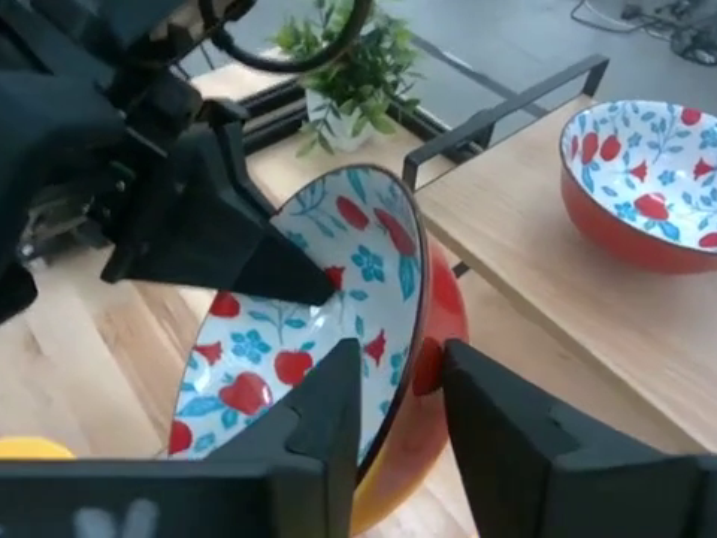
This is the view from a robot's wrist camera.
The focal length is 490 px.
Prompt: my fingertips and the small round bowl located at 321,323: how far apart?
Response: 3 inches

